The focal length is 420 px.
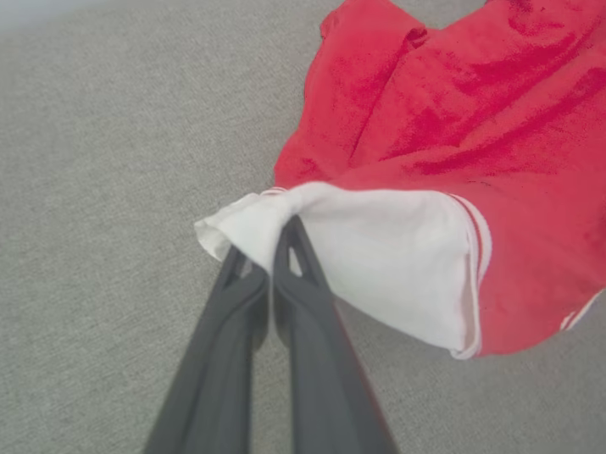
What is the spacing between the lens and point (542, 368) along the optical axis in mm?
268

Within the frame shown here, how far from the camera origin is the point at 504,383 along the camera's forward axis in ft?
0.858

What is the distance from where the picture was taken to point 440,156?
0.831 feet

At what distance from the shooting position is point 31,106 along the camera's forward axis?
30.7 centimetres

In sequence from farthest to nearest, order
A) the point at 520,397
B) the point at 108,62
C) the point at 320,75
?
the point at 108,62 → the point at 320,75 → the point at 520,397

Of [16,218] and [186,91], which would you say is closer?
[16,218]

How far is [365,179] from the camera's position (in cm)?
24.8

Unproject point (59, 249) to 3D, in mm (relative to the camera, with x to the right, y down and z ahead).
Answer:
(-155, 14, 258)

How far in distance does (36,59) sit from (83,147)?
119mm

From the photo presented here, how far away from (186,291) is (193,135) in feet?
0.383

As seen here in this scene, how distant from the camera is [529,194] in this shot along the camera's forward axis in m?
0.251

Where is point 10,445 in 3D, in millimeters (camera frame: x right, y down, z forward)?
(-155, 116, 218)

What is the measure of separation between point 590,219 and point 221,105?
25.9cm

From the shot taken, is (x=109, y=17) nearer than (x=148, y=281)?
No

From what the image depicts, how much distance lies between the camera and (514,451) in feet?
0.821

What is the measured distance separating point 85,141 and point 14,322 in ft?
0.428

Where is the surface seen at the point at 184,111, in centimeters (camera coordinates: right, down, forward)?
(-9.1, -8.9, 30.9)

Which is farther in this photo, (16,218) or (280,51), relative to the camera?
(280,51)

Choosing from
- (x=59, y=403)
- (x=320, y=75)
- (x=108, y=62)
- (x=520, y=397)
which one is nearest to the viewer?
(x=59, y=403)

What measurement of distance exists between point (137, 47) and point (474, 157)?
0.936 ft

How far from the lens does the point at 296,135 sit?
0.928ft

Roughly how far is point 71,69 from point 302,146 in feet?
0.698

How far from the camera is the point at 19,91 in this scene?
31.5 cm
